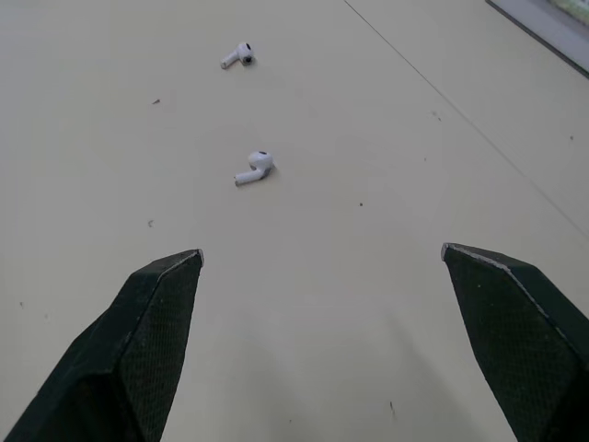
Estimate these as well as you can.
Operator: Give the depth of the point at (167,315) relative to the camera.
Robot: 7.6 cm
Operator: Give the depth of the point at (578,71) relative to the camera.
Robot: 34.1 cm
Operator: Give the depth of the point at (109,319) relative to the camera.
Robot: 6.4 cm
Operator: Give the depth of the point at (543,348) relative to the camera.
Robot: 6.3 cm
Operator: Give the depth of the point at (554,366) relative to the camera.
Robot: 6.1 cm
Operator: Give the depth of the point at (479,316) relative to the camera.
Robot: 8.4 cm
